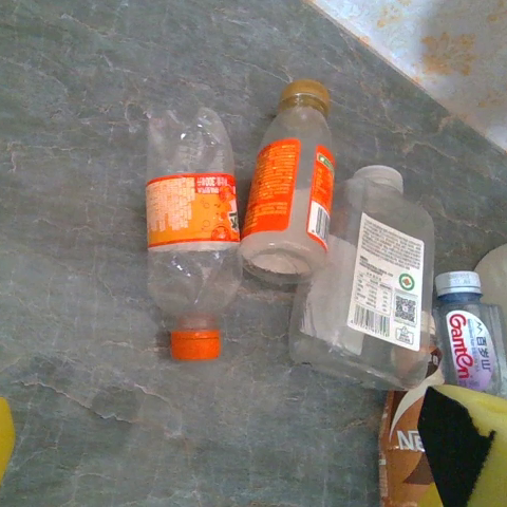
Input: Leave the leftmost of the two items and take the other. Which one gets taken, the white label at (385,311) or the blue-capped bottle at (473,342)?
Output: the blue-capped bottle
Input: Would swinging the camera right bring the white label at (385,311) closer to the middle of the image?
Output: yes
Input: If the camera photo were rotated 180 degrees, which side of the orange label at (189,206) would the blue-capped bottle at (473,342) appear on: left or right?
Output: left
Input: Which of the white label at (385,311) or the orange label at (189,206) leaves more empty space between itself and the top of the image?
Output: the white label
